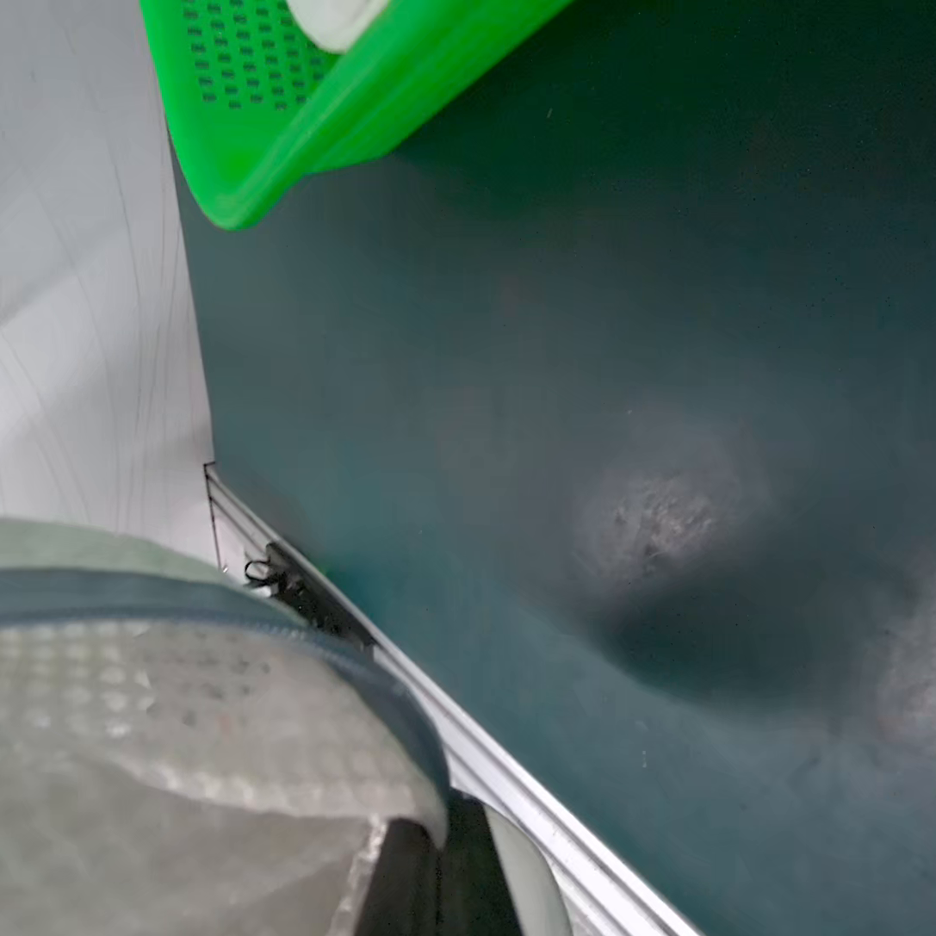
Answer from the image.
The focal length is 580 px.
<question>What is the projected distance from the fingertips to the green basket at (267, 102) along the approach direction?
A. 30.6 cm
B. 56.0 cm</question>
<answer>A.</answer>
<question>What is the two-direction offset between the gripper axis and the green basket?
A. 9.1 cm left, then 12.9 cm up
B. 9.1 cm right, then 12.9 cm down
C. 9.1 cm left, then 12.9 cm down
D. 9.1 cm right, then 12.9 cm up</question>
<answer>A.</answer>
